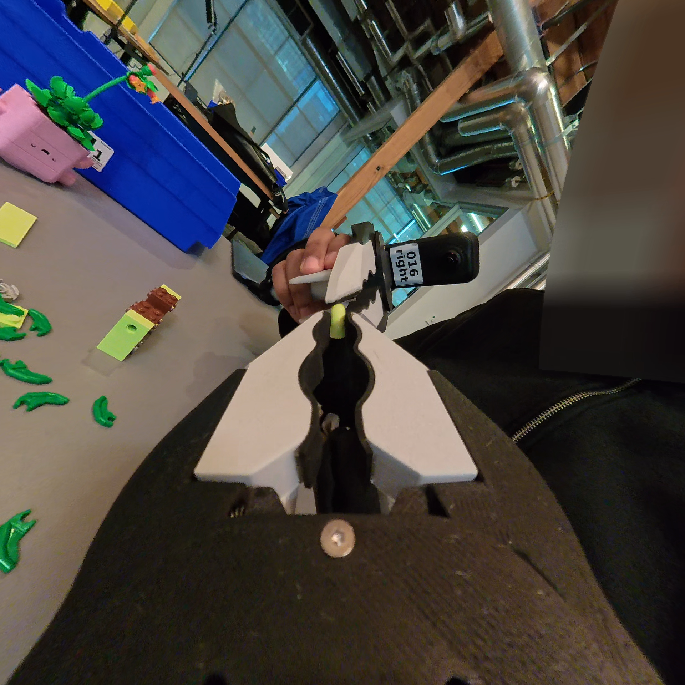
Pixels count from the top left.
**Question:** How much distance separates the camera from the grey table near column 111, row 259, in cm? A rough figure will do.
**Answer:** 26 cm

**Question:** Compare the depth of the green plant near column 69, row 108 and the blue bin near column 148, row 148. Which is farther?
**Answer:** the blue bin

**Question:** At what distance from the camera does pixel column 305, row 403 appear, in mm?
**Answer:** 82 mm

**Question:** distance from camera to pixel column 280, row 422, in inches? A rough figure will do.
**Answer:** 3 in

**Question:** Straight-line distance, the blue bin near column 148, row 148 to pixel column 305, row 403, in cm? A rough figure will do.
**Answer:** 38 cm

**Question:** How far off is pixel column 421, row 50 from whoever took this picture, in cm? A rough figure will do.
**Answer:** 295 cm

